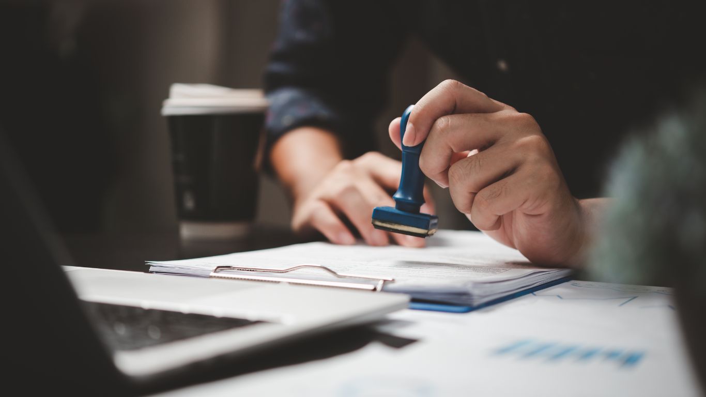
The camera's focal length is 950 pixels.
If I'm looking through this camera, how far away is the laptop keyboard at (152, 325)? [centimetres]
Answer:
46.2
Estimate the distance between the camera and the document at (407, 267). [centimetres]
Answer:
65.4
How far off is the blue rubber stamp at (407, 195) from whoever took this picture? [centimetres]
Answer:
69.1
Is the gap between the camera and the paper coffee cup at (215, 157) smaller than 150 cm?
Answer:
yes
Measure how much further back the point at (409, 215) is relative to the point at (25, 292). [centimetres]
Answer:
28.6
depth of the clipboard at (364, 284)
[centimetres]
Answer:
57.4
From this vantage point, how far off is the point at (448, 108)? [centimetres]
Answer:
67.5
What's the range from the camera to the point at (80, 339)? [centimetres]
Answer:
39.6
